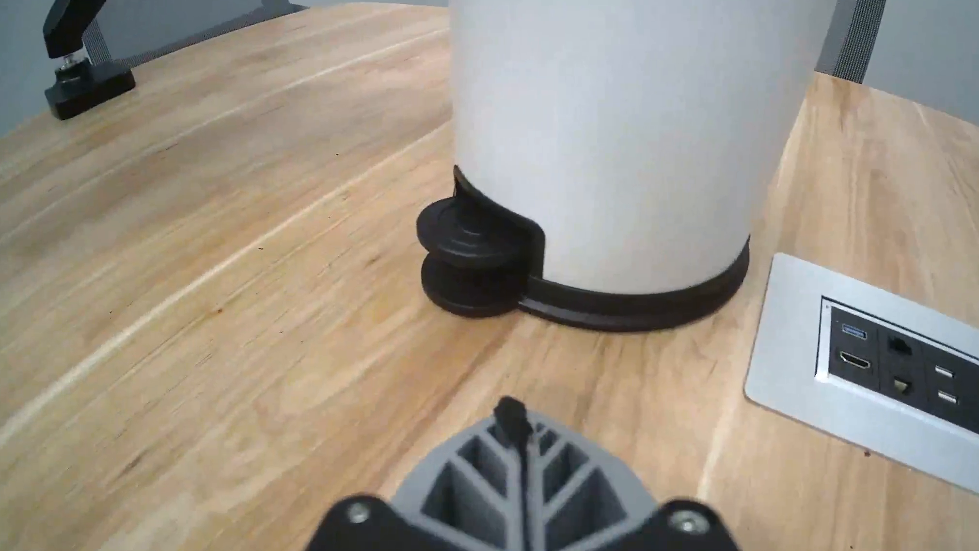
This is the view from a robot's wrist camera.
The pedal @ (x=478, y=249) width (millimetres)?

Something like 64 mm.

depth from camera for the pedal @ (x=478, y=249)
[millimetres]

Estimated at 208 mm.

